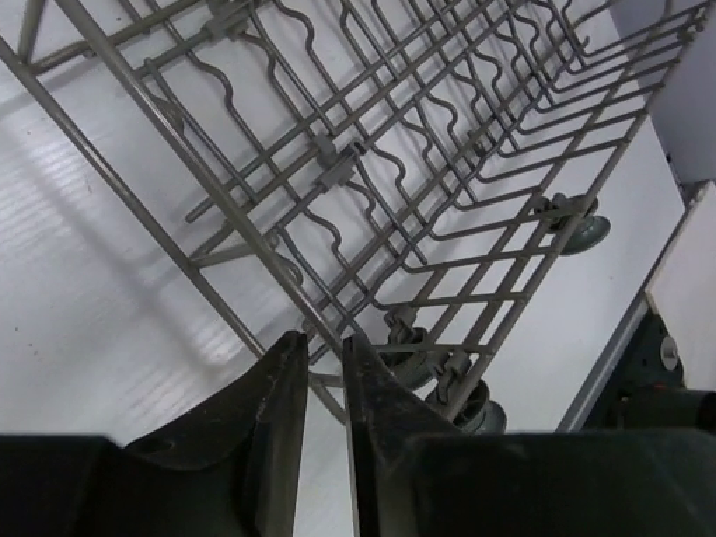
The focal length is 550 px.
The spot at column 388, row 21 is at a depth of 0.309 metres.
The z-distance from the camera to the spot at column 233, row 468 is 0.061 metres.
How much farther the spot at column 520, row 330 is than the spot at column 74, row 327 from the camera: 0.163 metres.
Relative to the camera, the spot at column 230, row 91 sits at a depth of 0.244 metres.
